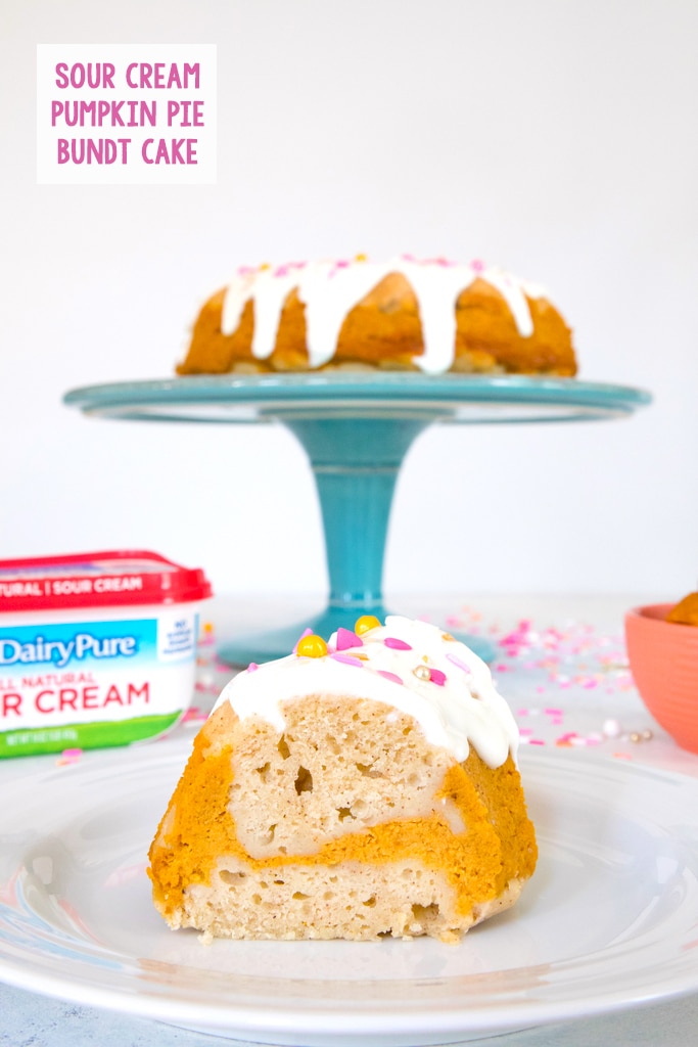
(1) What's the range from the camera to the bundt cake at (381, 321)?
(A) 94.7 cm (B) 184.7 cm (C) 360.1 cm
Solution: A
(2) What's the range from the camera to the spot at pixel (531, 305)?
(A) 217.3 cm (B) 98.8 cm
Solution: B
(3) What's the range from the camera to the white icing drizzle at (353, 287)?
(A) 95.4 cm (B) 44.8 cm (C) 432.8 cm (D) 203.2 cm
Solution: A
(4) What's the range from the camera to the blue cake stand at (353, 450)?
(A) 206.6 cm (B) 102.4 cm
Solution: B
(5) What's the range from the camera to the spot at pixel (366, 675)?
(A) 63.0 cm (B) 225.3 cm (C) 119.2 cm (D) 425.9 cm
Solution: A
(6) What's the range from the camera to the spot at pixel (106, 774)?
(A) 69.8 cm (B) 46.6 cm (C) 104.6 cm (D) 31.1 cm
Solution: A
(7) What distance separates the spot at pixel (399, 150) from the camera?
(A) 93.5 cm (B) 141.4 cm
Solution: B
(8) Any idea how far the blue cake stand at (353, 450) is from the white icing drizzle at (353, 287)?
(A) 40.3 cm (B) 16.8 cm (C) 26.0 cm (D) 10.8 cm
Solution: D
